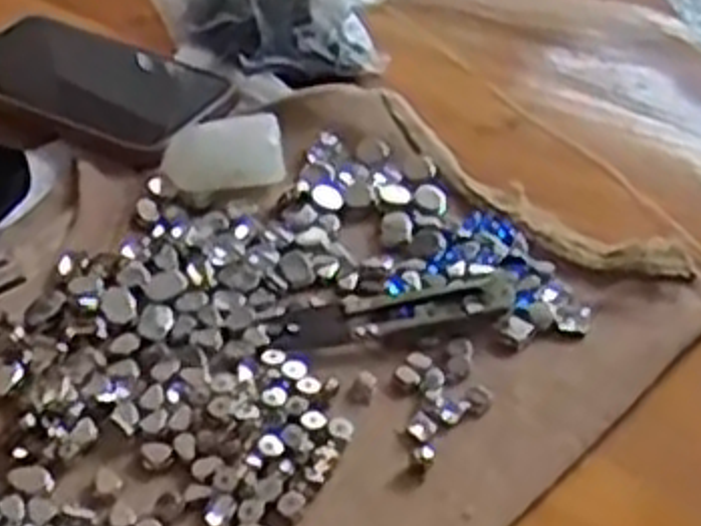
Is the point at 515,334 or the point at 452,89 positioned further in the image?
the point at 452,89

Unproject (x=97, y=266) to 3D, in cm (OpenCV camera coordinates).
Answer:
(-10.6, 0.1, 50.9)

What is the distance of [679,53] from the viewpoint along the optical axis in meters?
0.628

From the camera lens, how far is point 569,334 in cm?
49.1

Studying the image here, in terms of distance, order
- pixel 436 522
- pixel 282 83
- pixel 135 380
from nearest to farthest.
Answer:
pixel 436 522, pixel 135 380, pixel 282 83

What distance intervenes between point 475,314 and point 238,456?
11.5 centimetres

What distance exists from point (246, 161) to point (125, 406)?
0.431 ft

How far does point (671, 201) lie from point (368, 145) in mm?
142

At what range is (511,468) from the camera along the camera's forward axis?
1.463 feet

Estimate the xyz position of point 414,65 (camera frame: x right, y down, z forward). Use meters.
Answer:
(0.033, -0.102, 0.622)

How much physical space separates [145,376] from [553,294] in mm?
170

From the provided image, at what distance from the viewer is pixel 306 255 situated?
52.3 cm

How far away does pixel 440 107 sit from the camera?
597 millimetres

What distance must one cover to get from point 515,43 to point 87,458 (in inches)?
13.06

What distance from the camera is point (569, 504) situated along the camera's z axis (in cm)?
44.0

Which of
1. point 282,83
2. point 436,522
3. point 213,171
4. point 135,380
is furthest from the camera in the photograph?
point 282,83

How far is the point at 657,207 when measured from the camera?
0.548m

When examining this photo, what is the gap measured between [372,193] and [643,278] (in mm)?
126

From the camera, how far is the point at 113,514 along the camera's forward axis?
1.424 feet

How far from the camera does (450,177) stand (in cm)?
55.3

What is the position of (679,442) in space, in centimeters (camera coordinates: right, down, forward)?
(12.5, 6.8, 45.6)

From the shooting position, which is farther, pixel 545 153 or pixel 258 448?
pixel 545 153
